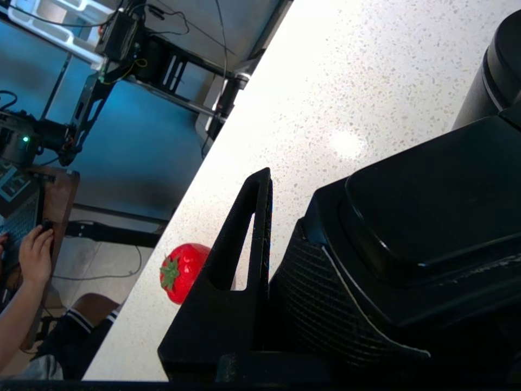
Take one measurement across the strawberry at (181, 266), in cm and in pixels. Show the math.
True size ≈ 6.8 cm
Opposite edges: (167, 293), (194, 243)
Size in the image = √((194 − 167)² + (293 − 243)²) = 57 px
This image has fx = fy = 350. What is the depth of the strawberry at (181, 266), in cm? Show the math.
Depth = focal length × true size ÷ size in the image = 350 × 6.8 ÷ 57 = 41.8 cm
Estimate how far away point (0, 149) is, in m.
0.77
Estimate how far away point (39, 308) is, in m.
0.98
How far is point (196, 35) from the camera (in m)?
1.35
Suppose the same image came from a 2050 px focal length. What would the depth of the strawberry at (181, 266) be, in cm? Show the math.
Depth = focal length × true size ÷ size in the image = 2050 × 6.8 ÷ 57 = 244.6 cm
